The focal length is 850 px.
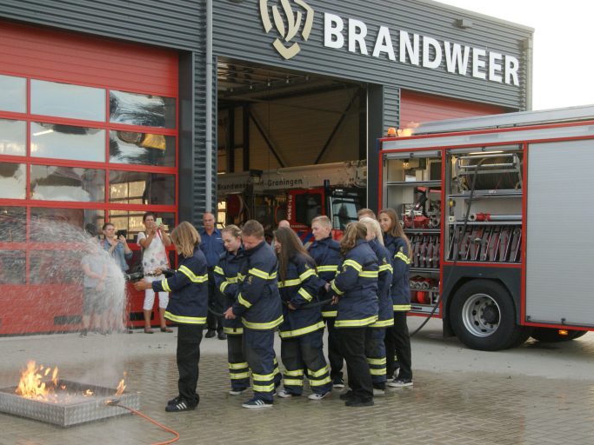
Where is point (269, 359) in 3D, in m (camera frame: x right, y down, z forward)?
(-0.26, 1.26, 7.81)

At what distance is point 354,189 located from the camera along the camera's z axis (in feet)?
66.1

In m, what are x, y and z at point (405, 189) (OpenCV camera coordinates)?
(1.71, -0.51, 13.41)

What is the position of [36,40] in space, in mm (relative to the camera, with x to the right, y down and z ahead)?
(-3977, -2787, 12962)

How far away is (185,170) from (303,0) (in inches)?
162

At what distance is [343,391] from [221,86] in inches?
620

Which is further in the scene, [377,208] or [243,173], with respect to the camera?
[243,173]

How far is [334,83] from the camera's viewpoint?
22899mm

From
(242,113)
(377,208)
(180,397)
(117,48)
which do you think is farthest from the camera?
(242,113)

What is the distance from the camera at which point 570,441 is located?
665 centimetres

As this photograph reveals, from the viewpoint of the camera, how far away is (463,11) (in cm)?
1894

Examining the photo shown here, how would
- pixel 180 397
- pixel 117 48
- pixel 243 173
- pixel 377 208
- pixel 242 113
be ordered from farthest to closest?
pixel 242 113, pixel 243 173, pixel 377 208, pixel 117 48, pixel 180 397

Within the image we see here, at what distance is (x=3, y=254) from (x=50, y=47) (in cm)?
329

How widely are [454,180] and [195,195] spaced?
176 inches

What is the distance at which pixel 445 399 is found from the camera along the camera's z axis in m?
8.31

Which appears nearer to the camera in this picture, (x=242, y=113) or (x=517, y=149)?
(x=517, y=149)

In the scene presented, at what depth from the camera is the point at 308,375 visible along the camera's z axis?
27.4 feet

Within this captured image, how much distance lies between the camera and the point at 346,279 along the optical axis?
778cm

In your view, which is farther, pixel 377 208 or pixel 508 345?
pixel 377 208

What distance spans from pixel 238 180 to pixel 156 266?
9549 mm

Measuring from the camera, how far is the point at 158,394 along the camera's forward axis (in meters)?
8.36

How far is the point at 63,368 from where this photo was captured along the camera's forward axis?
32.3ft

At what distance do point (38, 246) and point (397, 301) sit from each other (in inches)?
248
